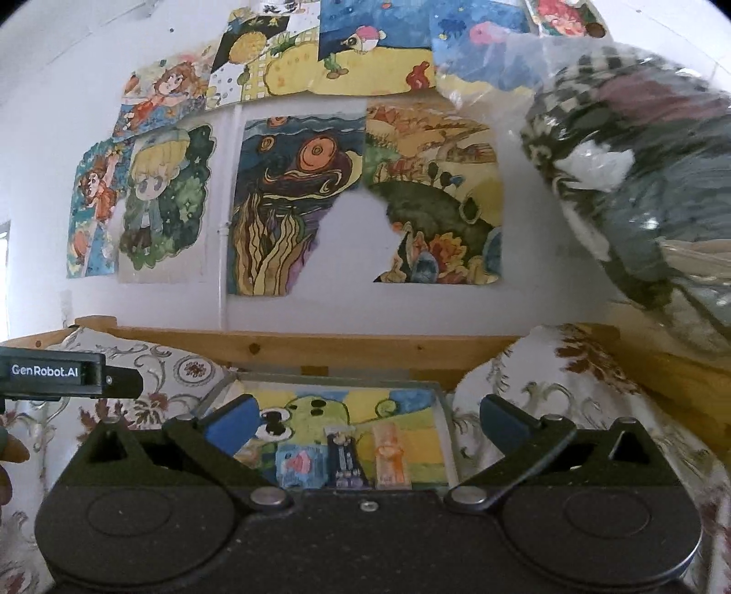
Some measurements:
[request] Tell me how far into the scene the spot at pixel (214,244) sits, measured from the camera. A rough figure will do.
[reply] Somewhere near 25 in.
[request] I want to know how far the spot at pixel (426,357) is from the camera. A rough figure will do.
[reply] Roughly 22 in from the viewpoint.
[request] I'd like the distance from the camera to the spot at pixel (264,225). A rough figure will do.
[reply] The depth is 25 in.
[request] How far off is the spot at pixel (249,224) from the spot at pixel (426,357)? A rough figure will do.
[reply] They're about 17 in apart.
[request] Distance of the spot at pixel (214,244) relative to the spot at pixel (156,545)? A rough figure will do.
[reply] Close to 27 in.
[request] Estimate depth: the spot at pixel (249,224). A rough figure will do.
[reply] Somewhere near 25 in.
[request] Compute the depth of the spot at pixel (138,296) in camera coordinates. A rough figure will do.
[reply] It's roughly 26 in from the lens.
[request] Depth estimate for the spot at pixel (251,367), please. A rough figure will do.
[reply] Maybe 23 in.
